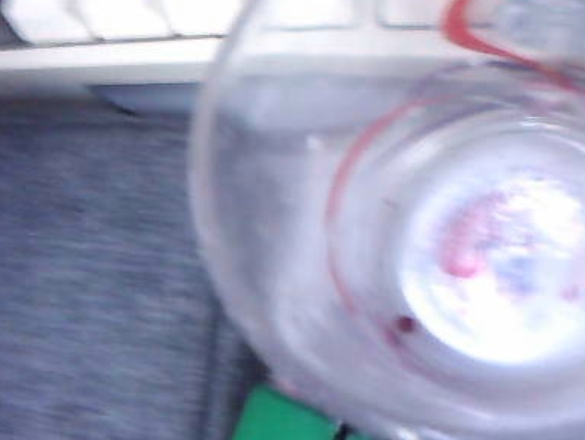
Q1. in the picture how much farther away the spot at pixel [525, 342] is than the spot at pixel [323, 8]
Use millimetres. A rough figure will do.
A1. 42

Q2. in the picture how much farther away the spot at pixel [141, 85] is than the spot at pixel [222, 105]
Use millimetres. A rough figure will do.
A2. 79

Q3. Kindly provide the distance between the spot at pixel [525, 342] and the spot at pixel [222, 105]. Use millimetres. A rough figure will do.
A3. 95

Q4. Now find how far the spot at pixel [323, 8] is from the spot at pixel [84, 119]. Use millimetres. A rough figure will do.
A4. 100

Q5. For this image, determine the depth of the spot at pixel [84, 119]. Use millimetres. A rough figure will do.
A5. 194

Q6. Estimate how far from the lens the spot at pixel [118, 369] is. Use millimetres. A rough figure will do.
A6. 173

